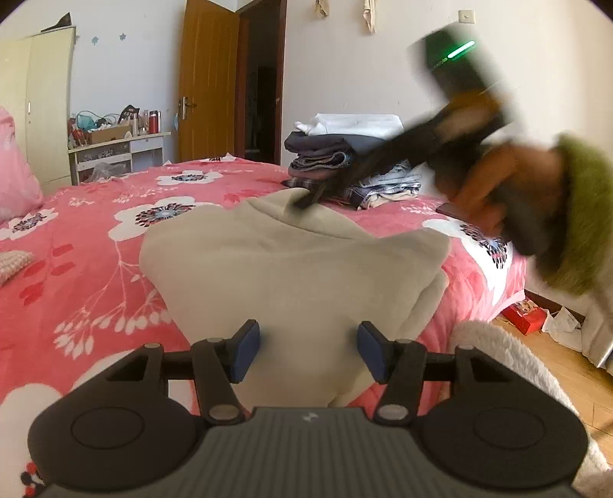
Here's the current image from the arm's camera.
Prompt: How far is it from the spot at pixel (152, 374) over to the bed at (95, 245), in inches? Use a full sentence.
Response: The segment joining the spot at pixel (152, 374) and the bed at (95, 245) has a length of 17 in.

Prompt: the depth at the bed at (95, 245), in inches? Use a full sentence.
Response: In camera coordinates, the bed at (95, 245) has a depth of 15 in.

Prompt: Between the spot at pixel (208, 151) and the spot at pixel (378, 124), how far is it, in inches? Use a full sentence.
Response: As the crow flies, the spot at pixel (378, 124) to the spot at pixel (208, 151) is 84 in.

